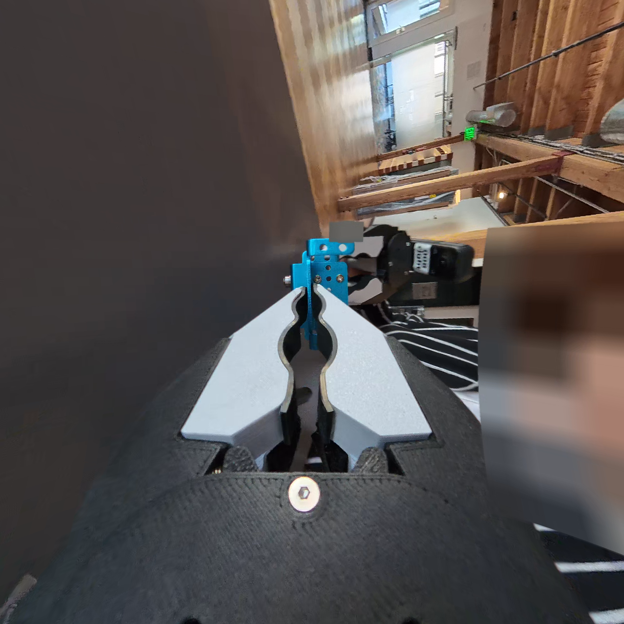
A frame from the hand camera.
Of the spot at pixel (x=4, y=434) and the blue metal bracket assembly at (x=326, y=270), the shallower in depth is the spot at pixel (x=4, y=434).
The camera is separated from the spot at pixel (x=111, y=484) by 2.2 inches.
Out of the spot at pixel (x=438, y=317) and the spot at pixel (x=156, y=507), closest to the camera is the spot at pixel (x=156, y=507).
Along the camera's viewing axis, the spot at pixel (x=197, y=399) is 2.9 inches out.
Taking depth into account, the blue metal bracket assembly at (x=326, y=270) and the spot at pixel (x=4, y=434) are 5.6 inches apart.
